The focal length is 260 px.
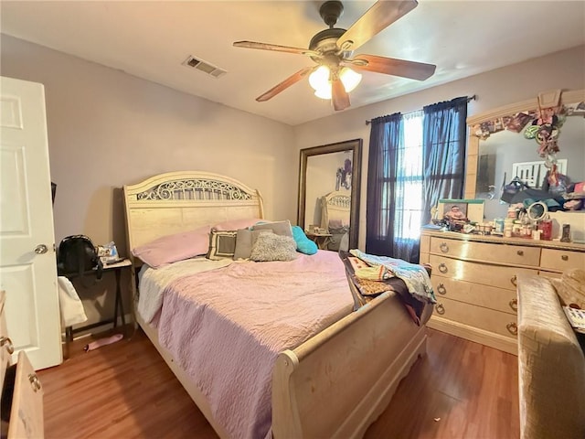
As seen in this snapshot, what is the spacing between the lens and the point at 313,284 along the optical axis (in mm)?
1789

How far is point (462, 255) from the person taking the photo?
2361 millimetres

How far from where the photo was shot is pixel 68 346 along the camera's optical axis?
2.17m

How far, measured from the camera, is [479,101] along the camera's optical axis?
252 cm

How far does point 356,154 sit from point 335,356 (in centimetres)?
279

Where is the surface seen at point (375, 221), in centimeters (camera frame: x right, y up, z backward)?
(103, -3, -321)

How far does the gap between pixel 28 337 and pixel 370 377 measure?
238cm

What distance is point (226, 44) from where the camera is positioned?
2.04 meters

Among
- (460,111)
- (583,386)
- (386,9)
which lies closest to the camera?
(583,386)

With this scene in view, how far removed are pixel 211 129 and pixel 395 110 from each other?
2252 millimetres

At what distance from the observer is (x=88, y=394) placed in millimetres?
1688

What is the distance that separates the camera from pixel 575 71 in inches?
81.6

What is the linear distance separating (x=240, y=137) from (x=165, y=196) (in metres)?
1.35

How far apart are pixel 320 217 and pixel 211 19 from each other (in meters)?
2.66

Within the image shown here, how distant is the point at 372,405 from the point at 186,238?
2074mm

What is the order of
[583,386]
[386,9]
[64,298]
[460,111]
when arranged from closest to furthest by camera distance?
[583,386] < [386,9] < [64,298] < [460,111]

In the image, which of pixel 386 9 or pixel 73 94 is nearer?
pixel 386 9

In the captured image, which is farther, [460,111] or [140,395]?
[460,111]

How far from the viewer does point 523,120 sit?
2281 millimetres

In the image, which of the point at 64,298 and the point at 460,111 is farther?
the point at 460,111

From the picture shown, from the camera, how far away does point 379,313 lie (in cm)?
142

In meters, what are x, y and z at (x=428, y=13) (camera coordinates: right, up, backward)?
(0.89, 1.34, -1.68)

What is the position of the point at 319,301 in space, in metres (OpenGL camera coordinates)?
(0.16, -0.47, -1.49)
